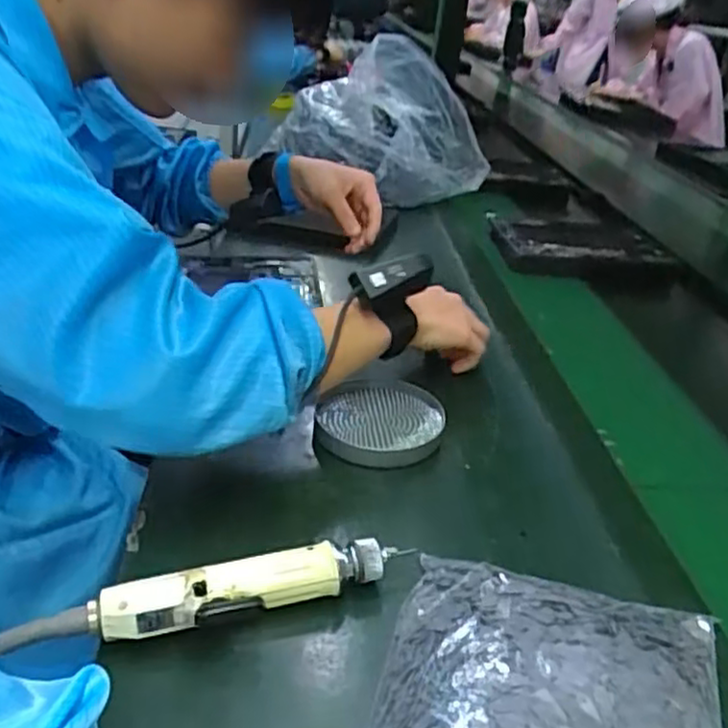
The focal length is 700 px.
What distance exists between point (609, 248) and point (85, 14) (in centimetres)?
82.8

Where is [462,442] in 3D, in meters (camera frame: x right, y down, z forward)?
(0.088, 0.070, 0.625)

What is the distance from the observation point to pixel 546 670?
38.3 cm

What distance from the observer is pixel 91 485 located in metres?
0.706

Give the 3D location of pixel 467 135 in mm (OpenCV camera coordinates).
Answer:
(192, -423, 1293)

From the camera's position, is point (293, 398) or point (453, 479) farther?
point (453, 479)

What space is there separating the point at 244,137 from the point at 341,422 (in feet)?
4.624

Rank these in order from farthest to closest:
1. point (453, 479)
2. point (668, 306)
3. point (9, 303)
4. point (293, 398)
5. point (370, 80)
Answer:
1. point (370, 80)
2. point (668, 306)
3. point (453, 479)
4. point (293, 398)
5. point (9, 303)

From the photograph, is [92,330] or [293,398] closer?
[92,330]

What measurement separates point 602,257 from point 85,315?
875 mm

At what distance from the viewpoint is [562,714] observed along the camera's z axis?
360 millimetres

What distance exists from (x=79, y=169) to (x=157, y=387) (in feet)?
0.507

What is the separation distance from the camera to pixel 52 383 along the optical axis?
16.93 inches

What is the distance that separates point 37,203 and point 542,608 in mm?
390

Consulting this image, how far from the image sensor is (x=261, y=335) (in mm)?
496

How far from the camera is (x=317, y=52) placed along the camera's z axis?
7.600 feet

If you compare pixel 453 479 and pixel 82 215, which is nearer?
pixel 82 215

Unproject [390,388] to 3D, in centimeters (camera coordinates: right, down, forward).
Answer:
(2.6, 2.4, 67.5)

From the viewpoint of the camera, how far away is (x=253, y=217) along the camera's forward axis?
0.902 metres

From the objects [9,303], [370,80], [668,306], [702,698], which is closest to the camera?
[702,698]

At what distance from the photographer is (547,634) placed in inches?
16.04

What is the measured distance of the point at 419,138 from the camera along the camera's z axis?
131.9 centimetres

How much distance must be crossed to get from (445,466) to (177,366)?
0.854 ft
